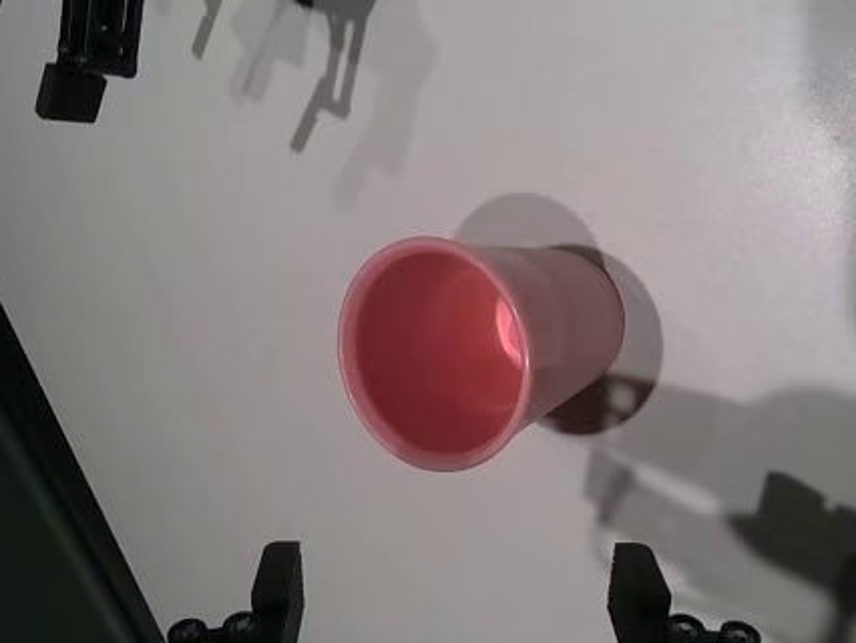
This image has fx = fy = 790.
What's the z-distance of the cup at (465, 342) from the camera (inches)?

11.3in

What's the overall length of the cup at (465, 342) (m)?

0.094m

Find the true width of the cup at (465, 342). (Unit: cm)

5.9cm

